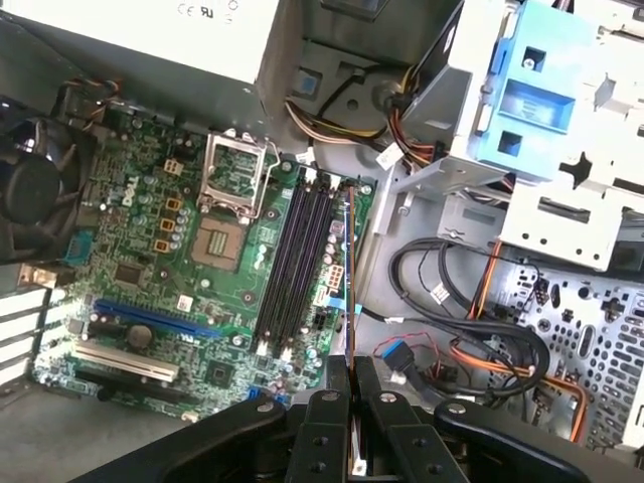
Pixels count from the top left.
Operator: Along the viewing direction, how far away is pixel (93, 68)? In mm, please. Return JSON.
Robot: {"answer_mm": 255}
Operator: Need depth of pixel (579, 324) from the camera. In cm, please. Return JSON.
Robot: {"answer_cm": 28}
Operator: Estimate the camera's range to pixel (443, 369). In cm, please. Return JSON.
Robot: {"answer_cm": 33}
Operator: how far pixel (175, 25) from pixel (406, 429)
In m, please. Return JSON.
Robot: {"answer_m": 0.21}
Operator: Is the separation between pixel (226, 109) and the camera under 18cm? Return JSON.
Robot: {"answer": false}
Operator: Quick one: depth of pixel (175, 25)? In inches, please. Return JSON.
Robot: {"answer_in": 8}
